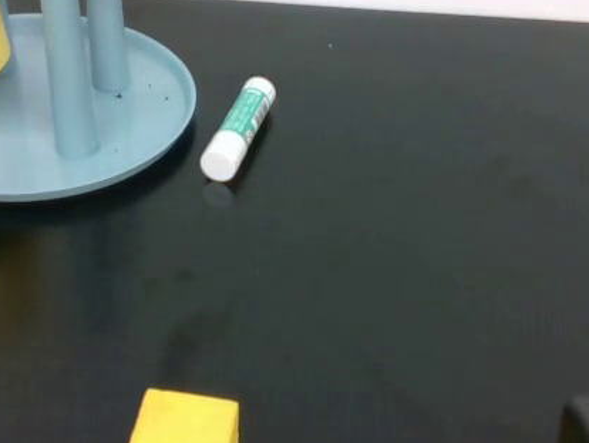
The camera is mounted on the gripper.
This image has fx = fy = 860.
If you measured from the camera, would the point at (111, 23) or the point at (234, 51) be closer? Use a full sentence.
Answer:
Of the point at (234, 51) and the point at (111, 23), the one nearer the lens is the point at (111, 23).
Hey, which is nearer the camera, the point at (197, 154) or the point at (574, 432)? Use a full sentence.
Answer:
Checking the point at (197, 154) against the point at (574, 432), the one with less depth is the point at (574, 432).
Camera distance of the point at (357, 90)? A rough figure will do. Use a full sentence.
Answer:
From the lens, the point at (357, 90) is about 57 centimeters away.
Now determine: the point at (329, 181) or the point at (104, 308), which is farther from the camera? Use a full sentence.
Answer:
Checking the point at (329, 181) against the point at (104, 308), the farther from the camera turns out to be the point at (329, 181).
